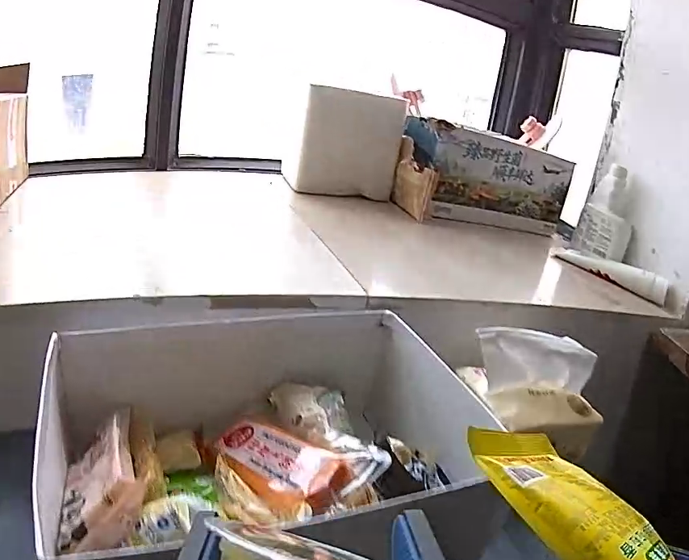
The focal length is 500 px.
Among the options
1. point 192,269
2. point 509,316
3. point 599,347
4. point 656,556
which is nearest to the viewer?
point 656,556

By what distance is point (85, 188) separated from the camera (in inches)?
27.10

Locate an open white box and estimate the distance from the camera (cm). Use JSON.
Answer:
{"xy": [224, 330], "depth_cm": 38.6}

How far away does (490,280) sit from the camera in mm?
572

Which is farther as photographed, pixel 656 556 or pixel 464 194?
pixel 464 194

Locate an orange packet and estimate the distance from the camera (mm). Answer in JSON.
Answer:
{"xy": [277, 463], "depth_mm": 329}

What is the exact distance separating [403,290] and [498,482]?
1.047 ft

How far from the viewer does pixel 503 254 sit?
692 mm

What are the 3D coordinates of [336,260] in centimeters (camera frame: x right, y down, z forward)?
(-0.8, -2.1, 52.6)

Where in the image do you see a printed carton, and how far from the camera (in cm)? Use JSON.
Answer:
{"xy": [507, 175], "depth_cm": 81.3}

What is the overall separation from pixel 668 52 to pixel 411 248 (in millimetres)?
614

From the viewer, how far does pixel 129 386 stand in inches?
14.36

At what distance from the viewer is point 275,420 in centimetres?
39.6

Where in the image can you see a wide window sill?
[160,248]

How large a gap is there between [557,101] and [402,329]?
84.1cm

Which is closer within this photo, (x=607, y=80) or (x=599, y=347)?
(x=599, y=347)

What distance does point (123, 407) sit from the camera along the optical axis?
0.368 metres

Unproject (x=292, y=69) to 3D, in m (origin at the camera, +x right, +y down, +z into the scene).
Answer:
(-0.093, -0.418, 0.910)

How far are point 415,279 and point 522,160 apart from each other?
1.414 feet

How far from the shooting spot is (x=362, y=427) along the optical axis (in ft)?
1.537

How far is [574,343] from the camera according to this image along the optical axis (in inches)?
17.34
